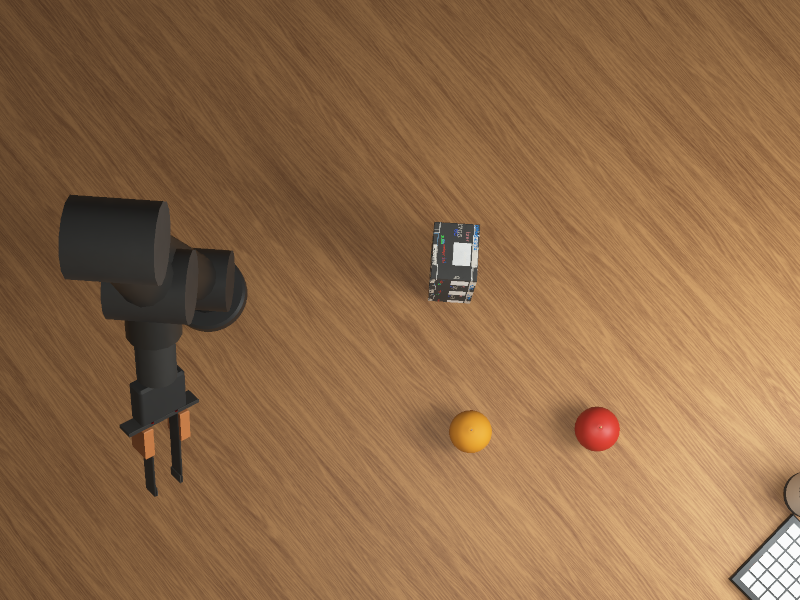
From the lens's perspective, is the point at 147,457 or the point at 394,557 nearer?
the point at 147,457

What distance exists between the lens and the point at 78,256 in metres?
1.342

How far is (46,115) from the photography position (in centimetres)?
207.1

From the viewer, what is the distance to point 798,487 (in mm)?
1904

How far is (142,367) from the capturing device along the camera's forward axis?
160.6 cm

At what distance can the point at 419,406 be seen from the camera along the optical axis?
200.1 cm

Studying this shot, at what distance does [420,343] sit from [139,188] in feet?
1.559

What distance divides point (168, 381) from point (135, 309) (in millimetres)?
132

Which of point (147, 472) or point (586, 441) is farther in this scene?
point (586, 441)

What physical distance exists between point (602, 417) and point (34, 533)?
2.692 ft

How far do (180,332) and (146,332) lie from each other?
47 millimetres

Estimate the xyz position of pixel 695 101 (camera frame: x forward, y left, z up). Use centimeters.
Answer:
(207.5, -44.2, 29.7)

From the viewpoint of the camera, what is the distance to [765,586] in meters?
1.946

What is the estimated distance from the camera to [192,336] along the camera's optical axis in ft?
6.619

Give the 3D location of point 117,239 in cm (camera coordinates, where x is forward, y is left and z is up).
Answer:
(133.7, 27.2, 5.8)

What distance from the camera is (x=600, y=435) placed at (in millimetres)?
1937

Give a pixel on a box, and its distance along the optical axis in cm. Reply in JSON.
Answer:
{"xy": [453, 262], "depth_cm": 184.3}

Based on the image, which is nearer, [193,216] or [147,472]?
[147,472]
